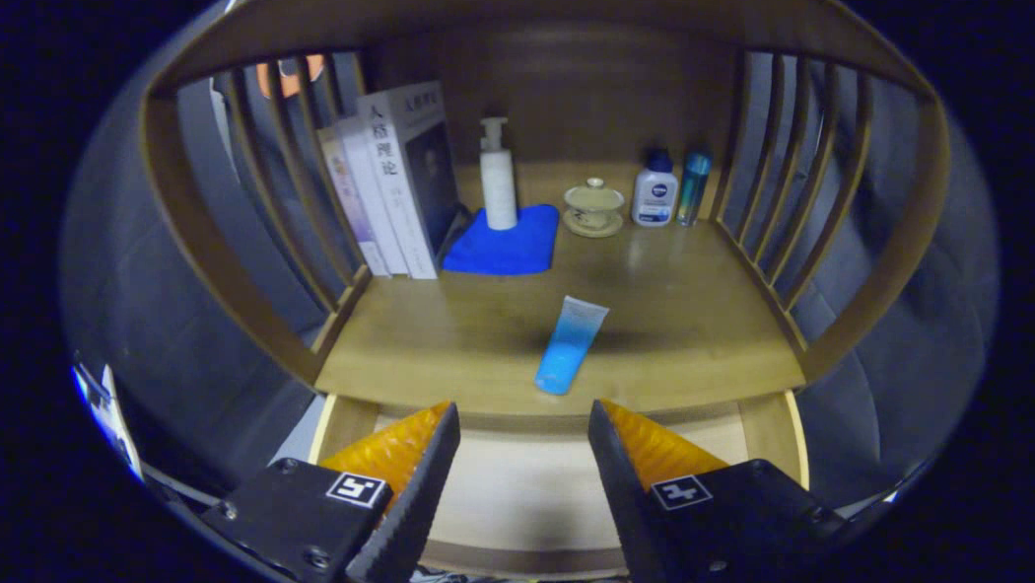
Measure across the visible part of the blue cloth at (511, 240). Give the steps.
Physical size: about 12.9 cm
Edges: (457, 240), (554, 240)
Size in pixels = 554 - 457 = 97 px
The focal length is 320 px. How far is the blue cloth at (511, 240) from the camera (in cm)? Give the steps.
Depth = focal length * physical size / size in pixels = 320 * 12.9 / 97 = 42.6 cm
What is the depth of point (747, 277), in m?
0.36
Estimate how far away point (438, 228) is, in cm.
38.6
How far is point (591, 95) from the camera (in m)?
0.34
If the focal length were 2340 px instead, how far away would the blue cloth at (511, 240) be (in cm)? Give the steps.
Depth = focal length * physical size / size in pixels = 2340 * 12.9 / 97 = 311.2 cm
